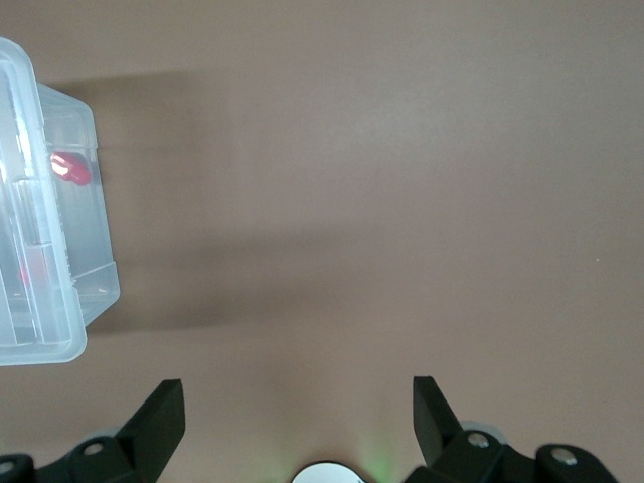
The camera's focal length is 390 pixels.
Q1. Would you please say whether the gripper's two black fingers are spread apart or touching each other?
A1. The two black fingers are spread apart.

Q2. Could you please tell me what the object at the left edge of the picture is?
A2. A translucent plastic container

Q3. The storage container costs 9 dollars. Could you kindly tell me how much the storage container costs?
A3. The storage container costs 9 dollars.

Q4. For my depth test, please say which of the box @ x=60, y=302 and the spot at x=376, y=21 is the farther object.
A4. The more distant is the spot at x=376, y=21.

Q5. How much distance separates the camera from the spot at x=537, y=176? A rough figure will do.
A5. Maybe 607 mm.

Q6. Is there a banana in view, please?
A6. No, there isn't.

